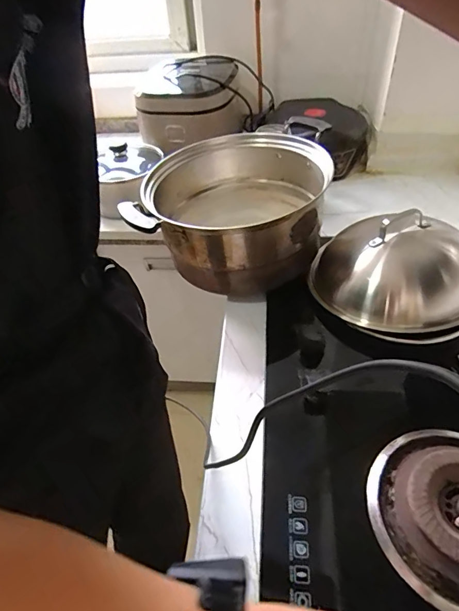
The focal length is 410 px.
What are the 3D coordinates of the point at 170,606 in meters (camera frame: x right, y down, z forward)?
(-0.041, 0.210, 0.285)

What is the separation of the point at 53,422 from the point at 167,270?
2.436ft

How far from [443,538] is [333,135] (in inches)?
37.74

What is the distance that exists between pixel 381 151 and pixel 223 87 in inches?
18.20

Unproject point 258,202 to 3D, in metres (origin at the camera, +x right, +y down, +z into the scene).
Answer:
(0.068, -0.241, 0.957)

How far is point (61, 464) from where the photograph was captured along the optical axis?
1.405 feet

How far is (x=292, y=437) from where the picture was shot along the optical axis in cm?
109.5

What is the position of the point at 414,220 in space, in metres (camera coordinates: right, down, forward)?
(0.320, -0.148, 0.707)

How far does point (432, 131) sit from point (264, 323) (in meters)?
0.80

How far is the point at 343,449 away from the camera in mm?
1037

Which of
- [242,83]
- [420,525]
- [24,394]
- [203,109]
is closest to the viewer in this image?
[24,394]

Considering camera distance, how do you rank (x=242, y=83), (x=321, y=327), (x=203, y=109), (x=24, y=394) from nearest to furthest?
(x=24, y=394)
(x=321, y=327)
(x=203, y=109)
(x=242, y=83)

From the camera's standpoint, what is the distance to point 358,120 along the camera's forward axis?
1124 mm

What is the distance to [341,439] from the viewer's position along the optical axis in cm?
105.5

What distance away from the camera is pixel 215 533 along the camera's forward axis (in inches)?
19.18

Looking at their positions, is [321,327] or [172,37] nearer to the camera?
[321,327]

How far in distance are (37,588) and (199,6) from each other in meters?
1.36

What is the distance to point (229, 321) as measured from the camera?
2.424ft

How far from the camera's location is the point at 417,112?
1.12m

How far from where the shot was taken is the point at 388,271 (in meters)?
0.70

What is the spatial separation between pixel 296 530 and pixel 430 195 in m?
0.87

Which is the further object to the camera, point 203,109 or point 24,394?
point 203,109
